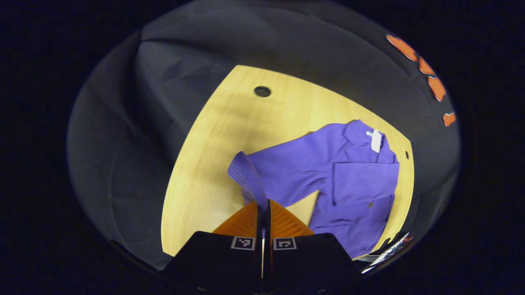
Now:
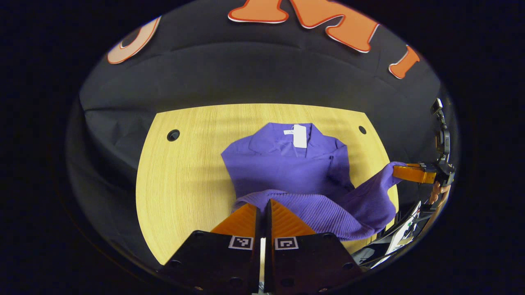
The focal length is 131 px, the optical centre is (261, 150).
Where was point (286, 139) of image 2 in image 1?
[367, 139]
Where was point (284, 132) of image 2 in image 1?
[366, 132]
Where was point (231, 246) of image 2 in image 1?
on the gripper
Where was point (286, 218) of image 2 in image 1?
on the gripper
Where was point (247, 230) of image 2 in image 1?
on the gripper
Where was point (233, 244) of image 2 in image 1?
on the gripper
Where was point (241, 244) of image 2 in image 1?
on the gripper
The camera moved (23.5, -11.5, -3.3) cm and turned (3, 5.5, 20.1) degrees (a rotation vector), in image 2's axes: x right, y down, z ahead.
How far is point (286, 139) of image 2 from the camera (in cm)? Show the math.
Match in image 1: (367, 139)
Lens distortion: too large to triangulate
Estimated depth ≈ 43.5 cm
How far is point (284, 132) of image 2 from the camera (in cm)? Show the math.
Match in image 1: (366, 132)
Lens distortion: too large to triangulate
Estimated depth ≈ 44.4 cm
